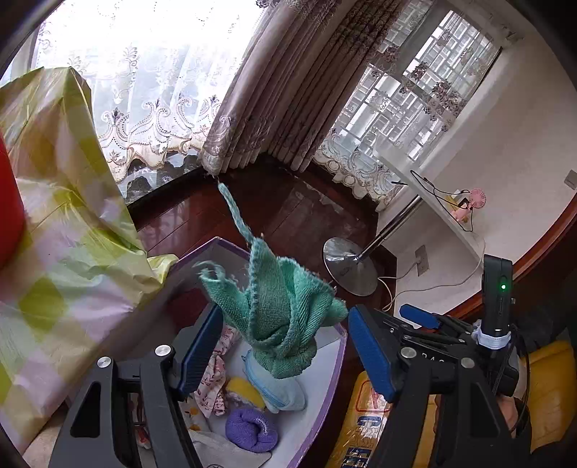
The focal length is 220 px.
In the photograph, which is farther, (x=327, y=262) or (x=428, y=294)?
(x=327, y=262)

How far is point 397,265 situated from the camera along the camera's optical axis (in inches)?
56.33

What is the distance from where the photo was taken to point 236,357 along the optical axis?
0.31 meters

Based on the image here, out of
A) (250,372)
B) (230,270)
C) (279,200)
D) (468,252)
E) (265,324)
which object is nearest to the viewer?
(265,324)

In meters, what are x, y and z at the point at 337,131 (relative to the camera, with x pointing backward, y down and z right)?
(-1.567, -0.941, 0.427)

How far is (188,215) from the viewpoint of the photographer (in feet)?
3.40

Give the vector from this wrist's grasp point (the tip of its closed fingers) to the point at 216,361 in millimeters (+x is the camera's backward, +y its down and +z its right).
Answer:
(-131, 118, -90)

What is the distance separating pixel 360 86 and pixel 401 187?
0.87m

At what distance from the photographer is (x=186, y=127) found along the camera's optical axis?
0.94 meters

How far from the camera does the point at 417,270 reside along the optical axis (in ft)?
3.84

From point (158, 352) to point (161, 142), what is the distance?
1.02 meters

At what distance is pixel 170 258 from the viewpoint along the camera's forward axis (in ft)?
0.80

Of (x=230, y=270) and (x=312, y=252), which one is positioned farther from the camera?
(x=312, y=252)

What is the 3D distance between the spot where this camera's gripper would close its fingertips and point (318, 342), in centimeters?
23.9

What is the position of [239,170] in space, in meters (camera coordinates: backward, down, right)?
(-1.510, -0.560, -0.319)

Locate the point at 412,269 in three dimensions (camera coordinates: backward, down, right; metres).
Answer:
(-1.228, 0.132, 0.804)

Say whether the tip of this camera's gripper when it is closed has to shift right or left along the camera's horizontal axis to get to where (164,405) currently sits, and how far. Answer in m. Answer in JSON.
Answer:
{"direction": "left", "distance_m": 0.035}

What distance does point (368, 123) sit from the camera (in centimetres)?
147.2

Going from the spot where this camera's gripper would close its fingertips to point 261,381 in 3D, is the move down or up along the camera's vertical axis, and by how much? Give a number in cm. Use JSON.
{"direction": "down", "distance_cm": 13.3}

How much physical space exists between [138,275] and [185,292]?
4.58 inches

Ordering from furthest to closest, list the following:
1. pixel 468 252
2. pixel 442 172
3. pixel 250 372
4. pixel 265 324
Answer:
pixel 442 172 → pixel 468 252 → pixel 250 372 → pixel 265 324

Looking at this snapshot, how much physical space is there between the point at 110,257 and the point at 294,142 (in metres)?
1.57

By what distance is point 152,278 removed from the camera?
19.2 centimetres

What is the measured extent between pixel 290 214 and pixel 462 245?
42.14 inches

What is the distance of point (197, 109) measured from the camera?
915 millimetres

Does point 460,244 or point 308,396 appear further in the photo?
point 460,244

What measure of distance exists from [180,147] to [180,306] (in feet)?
3.48
